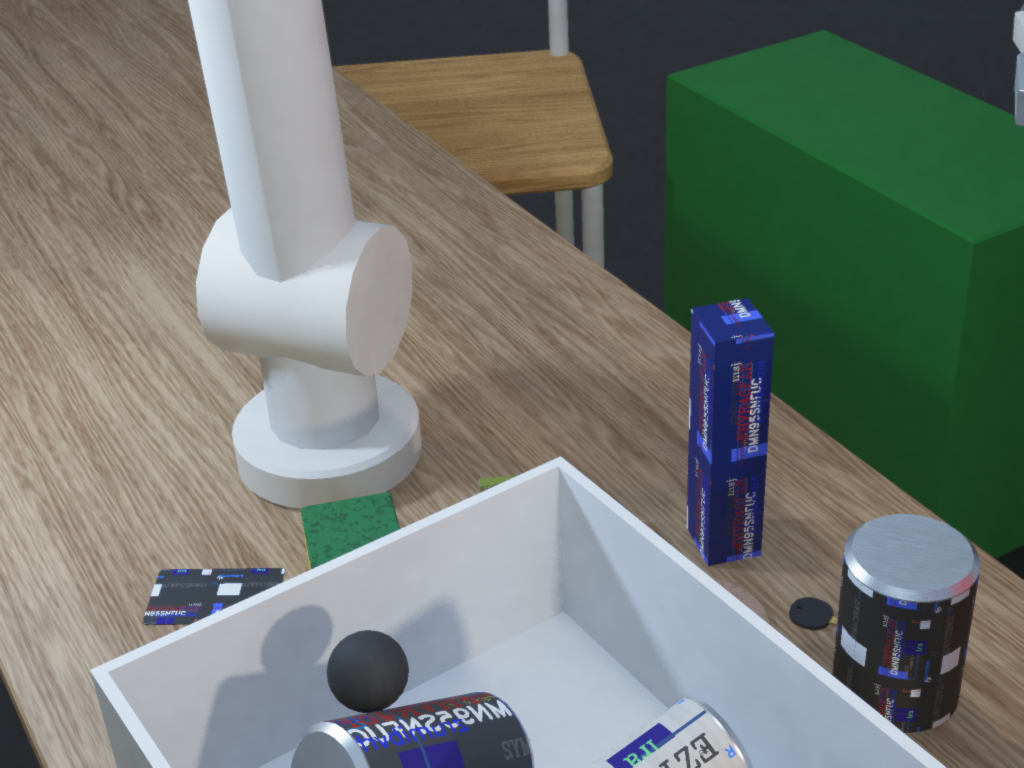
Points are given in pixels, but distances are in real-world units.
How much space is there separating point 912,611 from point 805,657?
8.9cm

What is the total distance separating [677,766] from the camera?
0.701m

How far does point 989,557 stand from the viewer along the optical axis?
1.010m

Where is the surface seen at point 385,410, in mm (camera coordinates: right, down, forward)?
(-93, 19, 1123)

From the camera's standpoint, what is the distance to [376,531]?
3.280 feet

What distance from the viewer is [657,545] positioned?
85.1 centimetres

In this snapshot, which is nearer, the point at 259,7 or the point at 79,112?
the point at 259,7

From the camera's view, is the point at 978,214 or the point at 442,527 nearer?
the point at 442,527

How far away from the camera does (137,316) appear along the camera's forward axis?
1.320 metres

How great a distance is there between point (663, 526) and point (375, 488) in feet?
0.673

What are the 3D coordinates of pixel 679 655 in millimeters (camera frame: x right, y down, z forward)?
(96, 155, 872)

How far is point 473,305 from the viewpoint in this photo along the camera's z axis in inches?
51.54

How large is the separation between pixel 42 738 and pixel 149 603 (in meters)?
0.123

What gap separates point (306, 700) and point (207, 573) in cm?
18.2

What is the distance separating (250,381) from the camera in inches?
48.31

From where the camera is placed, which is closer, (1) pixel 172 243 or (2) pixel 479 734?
(2) pixel 479 734

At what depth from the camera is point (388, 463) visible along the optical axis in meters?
1.083
